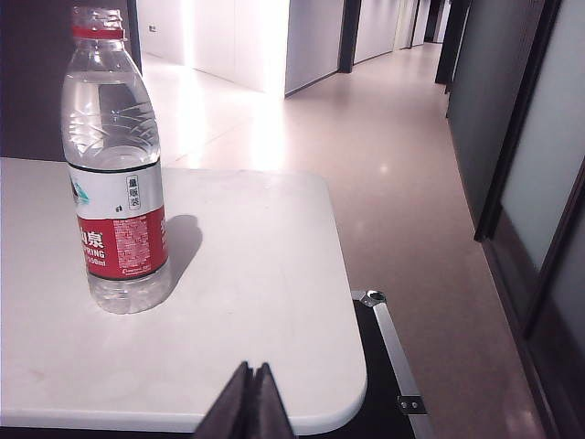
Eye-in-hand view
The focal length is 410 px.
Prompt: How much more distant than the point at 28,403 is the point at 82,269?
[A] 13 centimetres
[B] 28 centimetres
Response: A

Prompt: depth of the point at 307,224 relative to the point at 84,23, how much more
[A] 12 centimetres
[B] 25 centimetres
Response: B

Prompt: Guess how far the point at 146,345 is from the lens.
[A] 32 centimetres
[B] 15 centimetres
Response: A

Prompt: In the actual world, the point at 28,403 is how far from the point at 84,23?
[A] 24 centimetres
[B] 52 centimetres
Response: A

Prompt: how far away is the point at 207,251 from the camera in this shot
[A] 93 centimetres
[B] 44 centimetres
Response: B

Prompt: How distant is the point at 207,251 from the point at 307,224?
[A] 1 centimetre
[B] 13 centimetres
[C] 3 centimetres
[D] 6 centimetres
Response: B

